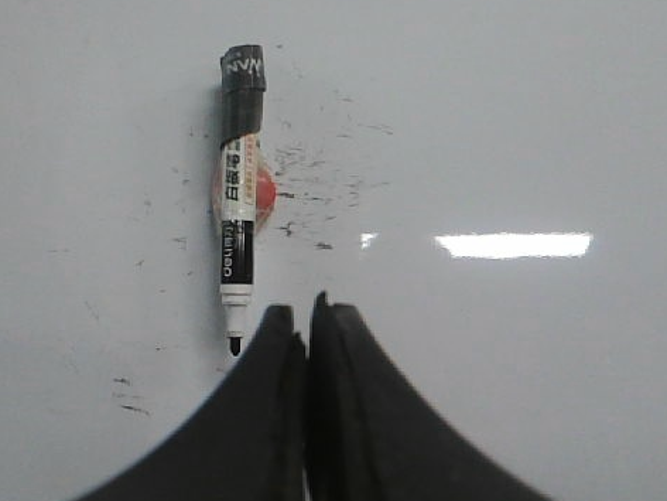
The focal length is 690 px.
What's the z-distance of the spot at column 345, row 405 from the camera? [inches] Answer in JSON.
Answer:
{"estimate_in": 3.4}
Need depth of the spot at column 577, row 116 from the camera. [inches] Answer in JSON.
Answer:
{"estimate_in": 13.5}
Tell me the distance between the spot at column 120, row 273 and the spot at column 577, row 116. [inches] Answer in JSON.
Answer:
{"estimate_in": 9.2}
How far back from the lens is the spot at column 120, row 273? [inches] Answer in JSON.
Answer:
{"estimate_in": 13.0}
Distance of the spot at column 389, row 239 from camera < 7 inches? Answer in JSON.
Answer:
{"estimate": false}
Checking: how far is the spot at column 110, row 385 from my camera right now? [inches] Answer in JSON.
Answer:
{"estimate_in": 12.9}
